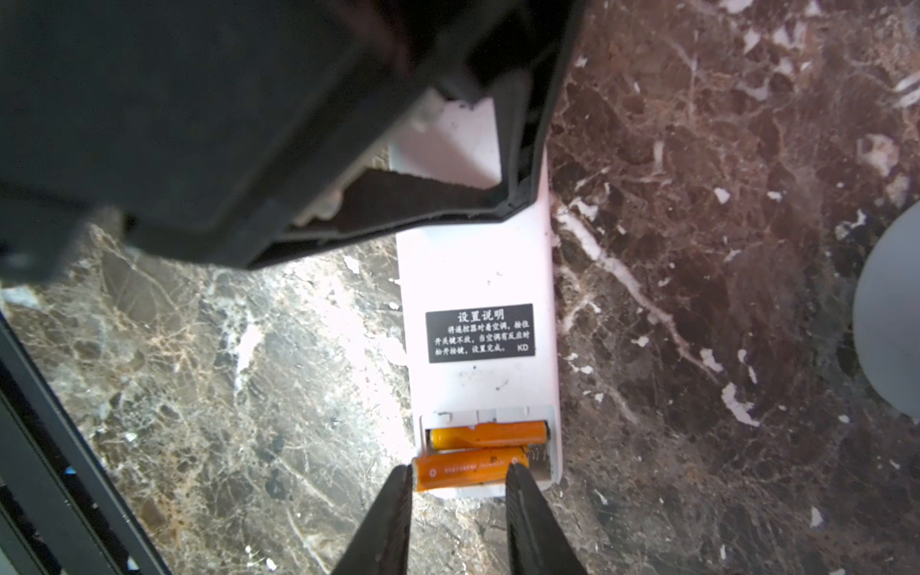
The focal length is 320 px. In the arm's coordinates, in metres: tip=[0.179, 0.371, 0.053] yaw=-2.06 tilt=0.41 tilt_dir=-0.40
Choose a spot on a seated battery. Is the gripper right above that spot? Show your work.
Seated battery: at (522, 432)
Going straight down, the gripper lands at: (454, 452)
Gap right in the image ≈ 0.024 m
Gap up in the image ≈ 0.005 m
Image right, in the arm's axes = (cos(yaw), sin(yaw)) = (cos(-2.06), sin(-2.06)) = (-0.470, -0.883)
Image up, in the arm's axes = (-sin(yaw), cos(yaw)) = (0.883, -0.470)
Move = gap right × image right + gap up × image up = 0.024 × (-0.470, -0.883) + 0.005 × (0.883, -0.470) = (-0.007, -0.024) m
Goal = tip + move = (0.179, 0.371) + (-0.007, -0.024) = (0.172, 0.347) m
Distance to move = √((-0.007)² + (-0.024)²) = 0.025 m
Lined up (within 0.02 m)? 0.025 ≥ 0.02, so no
